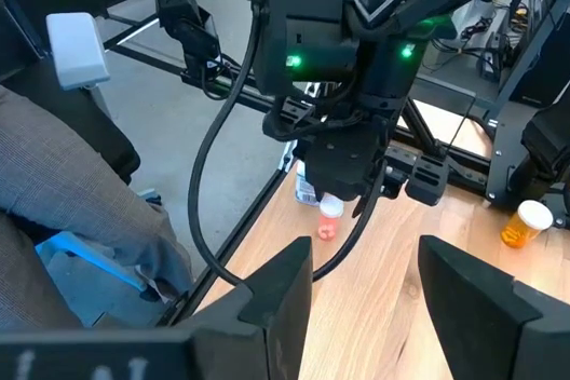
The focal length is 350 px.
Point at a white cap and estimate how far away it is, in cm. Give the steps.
Location: (535, 216)
Edge pixels: (523, 202), (548, 227)
Apparent size = sqrt((548 - 523)^2 + (227 - 202)^2) = 35 px
Actual size ≈ 4.6 cm
Distance = focal length * actual size / apparent size = 350 * 4.6 / 35 = 46.0 cm
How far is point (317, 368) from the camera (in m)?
0.350
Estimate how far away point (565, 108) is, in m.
0.439
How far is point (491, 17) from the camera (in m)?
2.727
